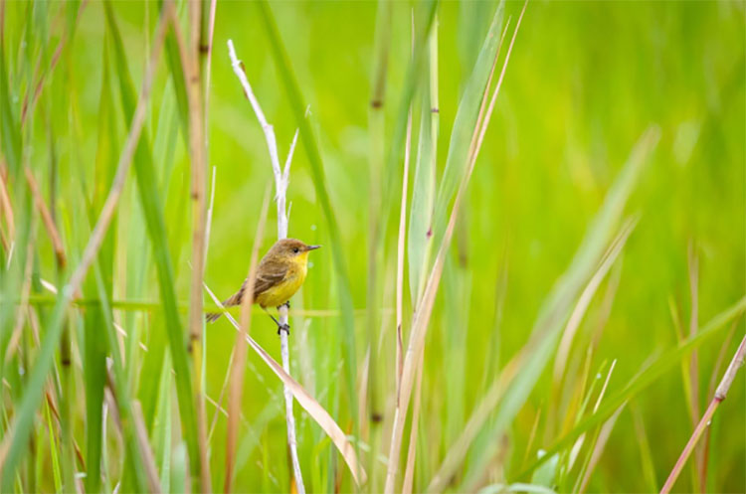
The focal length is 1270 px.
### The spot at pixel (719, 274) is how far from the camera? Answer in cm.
Approximately 143.5 cm

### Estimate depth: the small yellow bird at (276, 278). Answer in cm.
Approximately 109.5 cm

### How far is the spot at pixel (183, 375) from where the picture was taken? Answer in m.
Approximately 0.710 m

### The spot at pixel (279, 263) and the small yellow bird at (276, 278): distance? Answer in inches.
Approximately 0.5 in

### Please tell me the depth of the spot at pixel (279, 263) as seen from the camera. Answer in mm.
Approximately 1095 mm

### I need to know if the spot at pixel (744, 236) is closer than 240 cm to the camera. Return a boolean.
True

